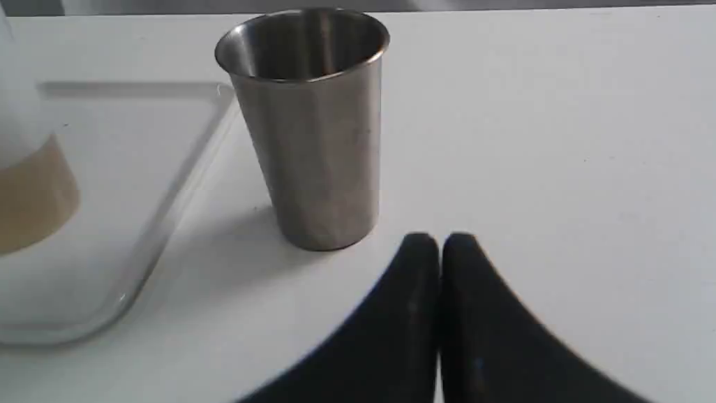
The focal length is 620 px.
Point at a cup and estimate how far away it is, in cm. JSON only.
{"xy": [311, 135], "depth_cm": 30.9}
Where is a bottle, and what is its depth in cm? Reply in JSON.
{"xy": [15, 176], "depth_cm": 34.9}
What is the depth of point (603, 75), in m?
0.561
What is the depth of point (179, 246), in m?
0.368
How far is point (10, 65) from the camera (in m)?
0.333
